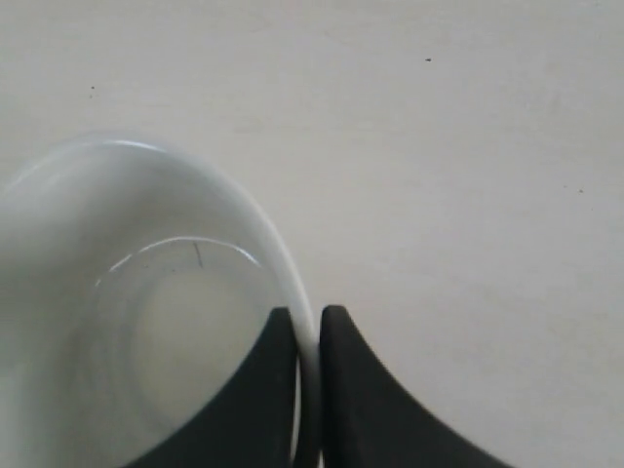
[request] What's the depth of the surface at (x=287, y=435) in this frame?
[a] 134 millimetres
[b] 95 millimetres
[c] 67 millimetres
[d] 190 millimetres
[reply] [c] 67 millimetres
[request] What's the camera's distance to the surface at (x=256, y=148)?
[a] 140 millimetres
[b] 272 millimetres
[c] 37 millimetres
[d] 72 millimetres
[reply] [b] 272 millimetres
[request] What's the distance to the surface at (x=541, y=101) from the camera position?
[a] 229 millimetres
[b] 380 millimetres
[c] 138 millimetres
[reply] [a] 229 millimetres
